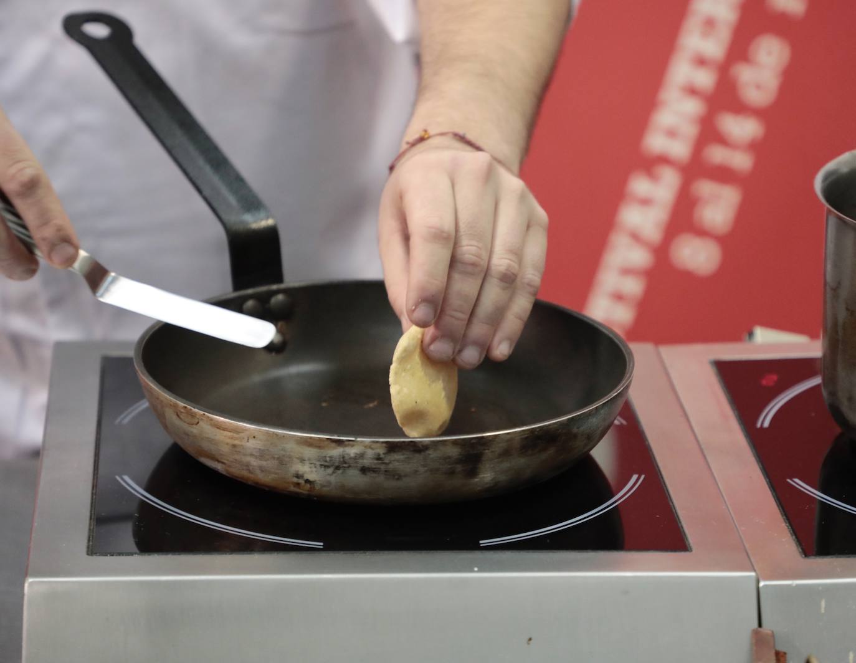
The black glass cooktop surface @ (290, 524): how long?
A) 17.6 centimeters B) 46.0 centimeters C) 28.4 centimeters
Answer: C) 28.4 centimeters
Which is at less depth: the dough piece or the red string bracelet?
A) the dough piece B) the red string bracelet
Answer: A) the dough piece
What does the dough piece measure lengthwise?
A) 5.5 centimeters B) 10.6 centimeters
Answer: A) 5.5 centimeters
